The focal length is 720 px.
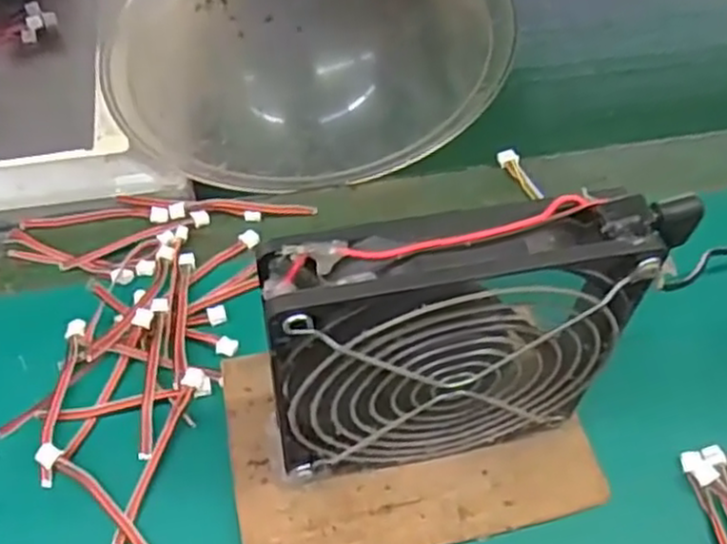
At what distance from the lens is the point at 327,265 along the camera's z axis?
0.212 metres

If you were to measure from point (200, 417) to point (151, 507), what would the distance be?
4.0 centimetres

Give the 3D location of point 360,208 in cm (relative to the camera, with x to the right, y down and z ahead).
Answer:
(-0.2, -3.3, 38.3)

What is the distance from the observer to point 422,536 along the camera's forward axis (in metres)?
0.278

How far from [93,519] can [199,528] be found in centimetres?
4.1

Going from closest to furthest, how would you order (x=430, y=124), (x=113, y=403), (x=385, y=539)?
(x=385, y=539), (x=113, y=403), (x=430, y=124)

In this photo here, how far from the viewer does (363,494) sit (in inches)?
11.24

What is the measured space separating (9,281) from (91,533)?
0.138m

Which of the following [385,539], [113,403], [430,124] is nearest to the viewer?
[385,539]

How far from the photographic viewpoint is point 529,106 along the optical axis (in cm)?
46.7

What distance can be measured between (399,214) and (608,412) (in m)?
0.143

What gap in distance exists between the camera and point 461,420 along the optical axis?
0.893ft

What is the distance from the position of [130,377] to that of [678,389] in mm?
242

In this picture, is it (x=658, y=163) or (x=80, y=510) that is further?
(x=658, y=163)

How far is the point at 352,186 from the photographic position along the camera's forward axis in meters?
0.395

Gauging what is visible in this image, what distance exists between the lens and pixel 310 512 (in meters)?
0.280

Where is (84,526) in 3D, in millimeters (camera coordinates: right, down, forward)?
(-109, 99, 282)

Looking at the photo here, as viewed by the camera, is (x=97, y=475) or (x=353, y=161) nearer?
(x=97, y=475)

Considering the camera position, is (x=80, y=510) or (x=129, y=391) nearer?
(x=80, y=510)

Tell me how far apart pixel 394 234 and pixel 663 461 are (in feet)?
0.537

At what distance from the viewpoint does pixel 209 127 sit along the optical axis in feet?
1.172

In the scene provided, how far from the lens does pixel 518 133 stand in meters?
0.476

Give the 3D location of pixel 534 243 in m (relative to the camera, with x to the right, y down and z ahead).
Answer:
(0.051, -0.008, 0.215)
